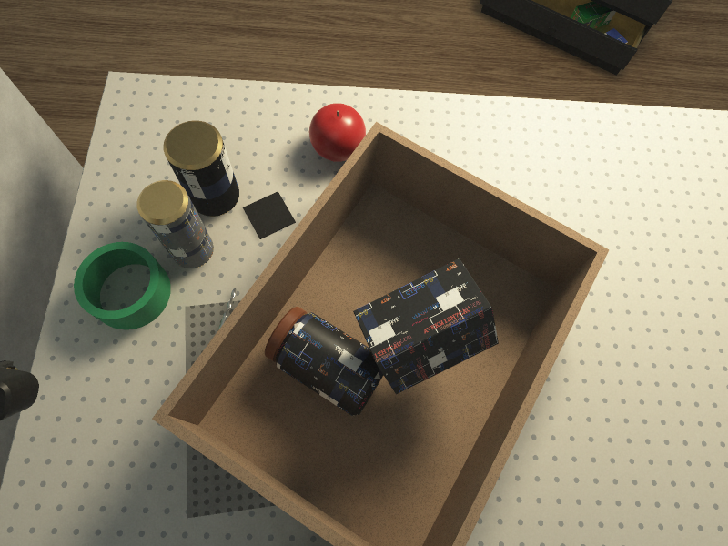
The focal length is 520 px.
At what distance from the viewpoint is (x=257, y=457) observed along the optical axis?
0.59m

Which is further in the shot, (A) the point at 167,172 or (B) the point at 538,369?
(A) the point at 167,172

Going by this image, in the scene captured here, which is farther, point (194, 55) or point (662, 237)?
point (194, 55)

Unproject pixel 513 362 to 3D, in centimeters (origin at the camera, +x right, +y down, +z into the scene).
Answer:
(18.4, 11.0, 64.2)

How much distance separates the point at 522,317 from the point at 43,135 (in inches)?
33.21

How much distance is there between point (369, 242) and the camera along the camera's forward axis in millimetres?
688

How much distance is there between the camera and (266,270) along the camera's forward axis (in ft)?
1.78

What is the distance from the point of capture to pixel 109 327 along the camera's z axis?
2.078ft

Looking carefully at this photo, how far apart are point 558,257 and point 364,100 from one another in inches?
14.31

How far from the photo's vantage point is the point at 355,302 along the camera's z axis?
25.91 inches

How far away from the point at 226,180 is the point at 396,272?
0.789 feet

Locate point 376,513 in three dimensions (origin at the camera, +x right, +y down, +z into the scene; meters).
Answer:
(0.013, 0.264, 0.573)

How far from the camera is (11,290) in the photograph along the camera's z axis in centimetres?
83.6

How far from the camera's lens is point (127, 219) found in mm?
685

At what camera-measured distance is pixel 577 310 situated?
0.55 metres

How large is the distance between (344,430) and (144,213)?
0.32m
